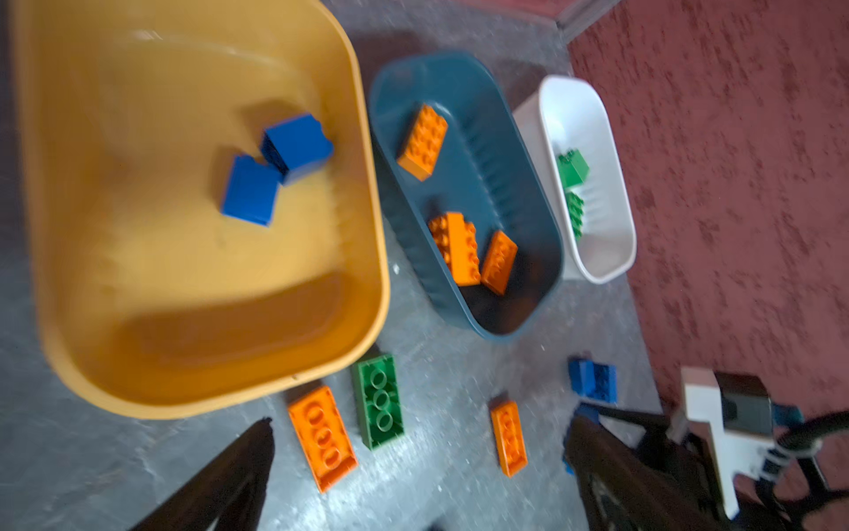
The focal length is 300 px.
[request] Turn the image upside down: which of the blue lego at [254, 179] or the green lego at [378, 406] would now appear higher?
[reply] the green lego
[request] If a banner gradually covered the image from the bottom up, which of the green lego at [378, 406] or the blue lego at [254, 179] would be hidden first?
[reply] the green lego
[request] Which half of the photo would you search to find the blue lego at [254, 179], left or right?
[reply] left
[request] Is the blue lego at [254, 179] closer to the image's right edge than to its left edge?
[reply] no
